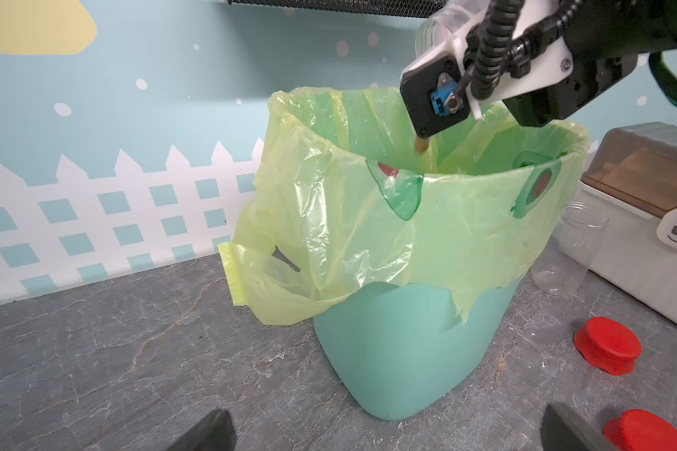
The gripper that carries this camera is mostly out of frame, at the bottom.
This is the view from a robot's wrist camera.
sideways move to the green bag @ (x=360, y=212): left: 12 millimeters
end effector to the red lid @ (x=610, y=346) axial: 230 millimeters
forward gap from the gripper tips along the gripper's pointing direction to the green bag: 91 millimeters
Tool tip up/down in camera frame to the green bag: up
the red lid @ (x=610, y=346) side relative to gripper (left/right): right
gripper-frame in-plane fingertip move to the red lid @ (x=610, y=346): right: 282 millimeters, then down: 179 millimeters
